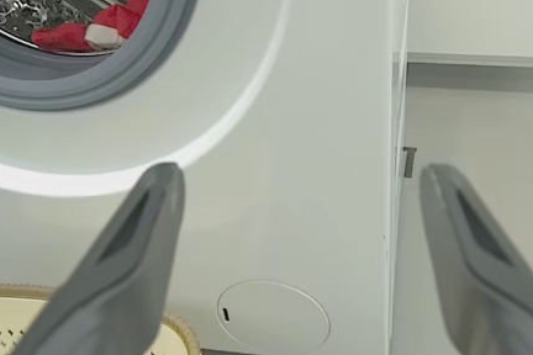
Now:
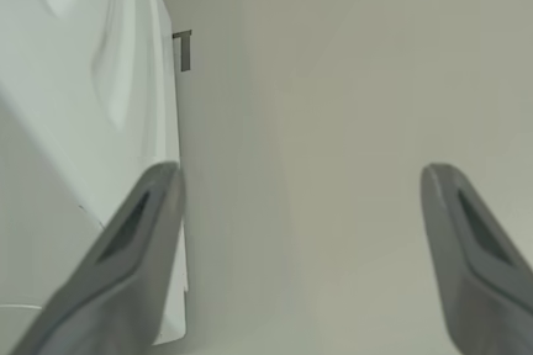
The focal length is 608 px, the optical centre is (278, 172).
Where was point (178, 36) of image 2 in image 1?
[406, 149]
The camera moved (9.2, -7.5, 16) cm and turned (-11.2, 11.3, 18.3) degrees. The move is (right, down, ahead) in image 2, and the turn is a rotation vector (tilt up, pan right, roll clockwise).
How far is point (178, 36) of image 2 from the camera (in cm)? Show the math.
Same point in image 1: (406, 149)
Lens distortion: small
Corrected for the turn = (406, 149) rotated by (11.2, -11.3, -18.3) degrees = (255, 10)
Shift in x = 255 - 178 = 77 px
Pixels from centre = 255 - 278 = -23 px
Depth = (focal length * move right - pixels from centre * move ahead) / shift = (608 * 9.2 - (-23) * 16) / 77 = (5593.6 - (-368)) / 77 = 5961.6 / 77 = 77.4 cm
